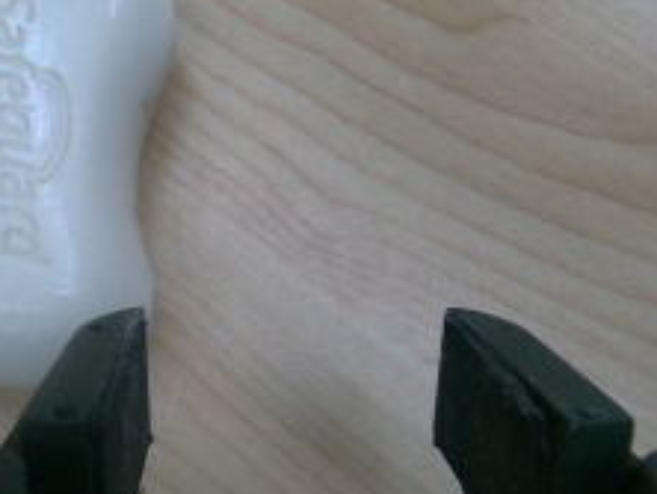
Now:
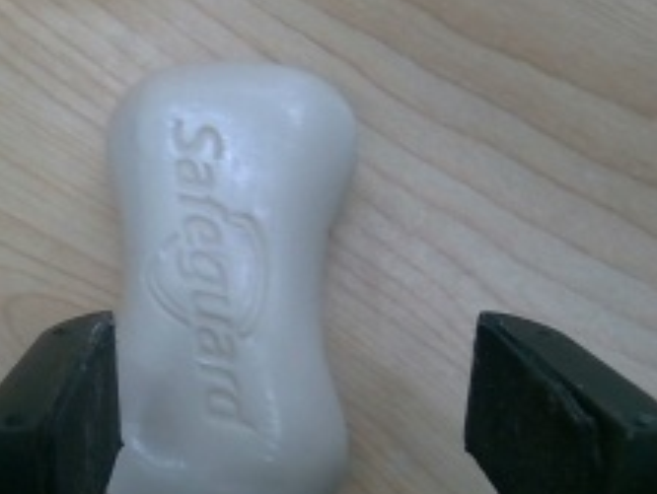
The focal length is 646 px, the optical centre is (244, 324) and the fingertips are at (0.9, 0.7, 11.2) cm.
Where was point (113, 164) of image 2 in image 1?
out of view
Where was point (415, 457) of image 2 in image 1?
[234, 333]
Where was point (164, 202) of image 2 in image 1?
out of view
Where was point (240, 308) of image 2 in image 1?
[41, 155]
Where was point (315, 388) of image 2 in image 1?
[117, 235]
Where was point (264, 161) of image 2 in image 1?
[75, 26]
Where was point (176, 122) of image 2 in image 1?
out of view
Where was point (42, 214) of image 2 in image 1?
out of view
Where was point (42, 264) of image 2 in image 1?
out of view
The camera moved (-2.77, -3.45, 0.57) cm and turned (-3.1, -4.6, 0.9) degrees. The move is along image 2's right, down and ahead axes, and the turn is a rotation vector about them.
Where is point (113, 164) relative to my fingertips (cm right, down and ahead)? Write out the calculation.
Same point in image 1: out of view, so can't triangulate
Depth ~ 12.7 cm
Right of the camera = (x - centre x) * depth / focal length = (113 - 244) * 12.7 / 646 = -2.6 cm
Down from the camera = (y - centre y) * depth / focal length = (164 - 324) * 12.7 / 646 = -3.1 cm
Offset = (right, down, depth) - fingertips = (-2.6, -3.1, 12.7) - (0.9, 0.7, 11.2) = (-3.5, -3.8, 1.5) cm
If I closed now, would that point be between the fingertips? no
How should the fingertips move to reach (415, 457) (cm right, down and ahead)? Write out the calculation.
Same point in image 1: (234, 333)
Lens distortion: small
Without the rotation = (234, 333) rotated by (3.1, 4.6, -0.9) degrees = (286, 298)
Parallax in y = 298 - 457 = -159 px
Pixels from centre = 298 - 324 = -26 px
Depth = (focal length * move down - pixels from centre * move ahead) / parallax = (646 * (-3.45) - (-26) * 0.57) / (-159) = (-2228.7 - (-14.82)) / (-159) = -2213.88 / (-159) = 13.9 cm
Right of the camera = (x - centre x) * depth / focal length = (415 - 244) * 13.9 / 646 = 3.7 cm
Down from the camera = (y - centre y) * depth / focal length = (457 - 324) * 13.9 / 646 = 2.9 cm
Offset = (right, down, depth) - fingertips = (3.7, 2.9, 13.9) - (0.9, 0.7, 11.2) = (2.8, 2.2, 2.7) cm
If I closed now, would that point be between the fingertips? no
